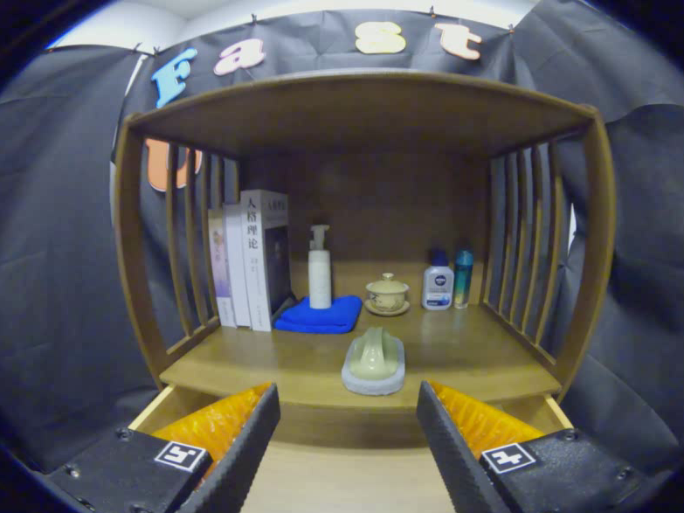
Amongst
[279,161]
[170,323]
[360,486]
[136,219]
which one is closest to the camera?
[360,486]

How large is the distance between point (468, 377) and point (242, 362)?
32.1cm

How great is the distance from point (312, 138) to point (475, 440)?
493 mm

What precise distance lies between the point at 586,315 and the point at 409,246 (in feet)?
1.297

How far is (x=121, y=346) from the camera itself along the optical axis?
0.895 m

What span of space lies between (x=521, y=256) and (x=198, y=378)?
541mm

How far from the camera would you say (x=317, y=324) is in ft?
1.568

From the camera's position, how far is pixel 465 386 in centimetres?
28.9

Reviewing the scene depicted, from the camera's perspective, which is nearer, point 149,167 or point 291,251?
point 291,251

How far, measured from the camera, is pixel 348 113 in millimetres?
332

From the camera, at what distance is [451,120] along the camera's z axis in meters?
0.328

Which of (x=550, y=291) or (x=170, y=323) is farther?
(x=170, y=323)

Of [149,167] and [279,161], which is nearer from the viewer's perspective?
[279,161]

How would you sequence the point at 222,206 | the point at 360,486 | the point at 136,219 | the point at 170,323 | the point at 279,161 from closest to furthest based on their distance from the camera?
the point at 360,486 < the point at 136,219 < the point at 222,206 < the point at 279,161 < the point at 170,323

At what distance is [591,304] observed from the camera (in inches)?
8.30

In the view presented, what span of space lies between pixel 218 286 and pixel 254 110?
1.104ft

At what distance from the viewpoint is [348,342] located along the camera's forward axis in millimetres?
437

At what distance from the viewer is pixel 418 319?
0.522m

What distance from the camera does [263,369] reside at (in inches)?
13.87

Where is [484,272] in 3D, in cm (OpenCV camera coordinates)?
(31.0, 3.5, 55.9)

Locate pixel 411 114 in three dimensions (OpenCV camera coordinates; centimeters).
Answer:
(9.0, -22.1, 32.2)

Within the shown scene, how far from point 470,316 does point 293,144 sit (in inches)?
20.31

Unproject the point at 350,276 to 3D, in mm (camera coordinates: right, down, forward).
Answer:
(19, 49, 601)
